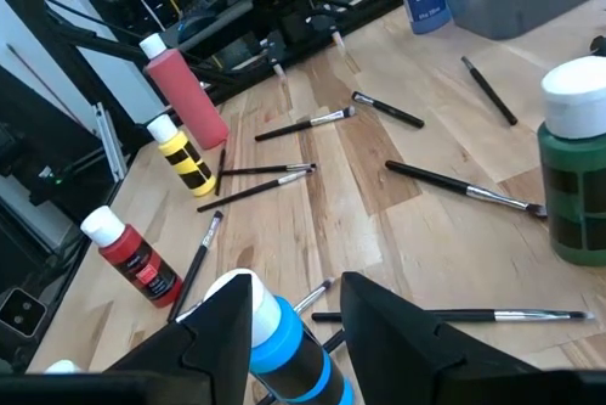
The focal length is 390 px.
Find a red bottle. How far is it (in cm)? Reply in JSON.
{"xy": [169, 72], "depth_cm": 51.0}
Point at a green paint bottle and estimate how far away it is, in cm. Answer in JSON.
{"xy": [588, 131], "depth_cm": 15.6}
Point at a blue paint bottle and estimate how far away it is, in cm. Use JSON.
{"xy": [294, 366], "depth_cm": 17.3}
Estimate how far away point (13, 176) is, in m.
0.817
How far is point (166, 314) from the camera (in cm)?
34.6
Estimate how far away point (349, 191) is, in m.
0.342
